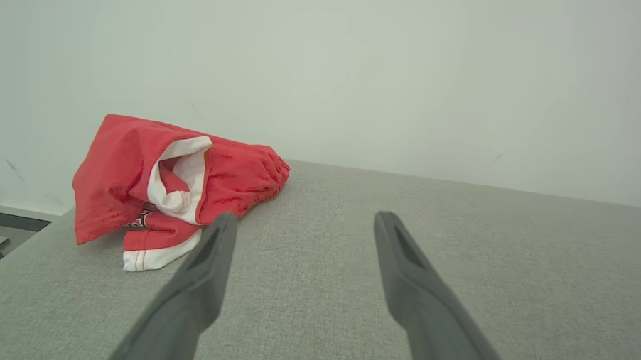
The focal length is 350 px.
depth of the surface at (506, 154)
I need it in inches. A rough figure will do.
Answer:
approximately 26 inches
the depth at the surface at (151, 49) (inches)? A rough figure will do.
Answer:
approximately 25 inches
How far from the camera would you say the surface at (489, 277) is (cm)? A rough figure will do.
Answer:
approximately 30 centimeters
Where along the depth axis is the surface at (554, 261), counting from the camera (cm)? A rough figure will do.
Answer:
approximately 33 centimeters
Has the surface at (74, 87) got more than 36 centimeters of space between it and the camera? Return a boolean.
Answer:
true
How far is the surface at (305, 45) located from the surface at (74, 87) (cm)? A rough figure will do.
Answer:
approximately 47 centimeters
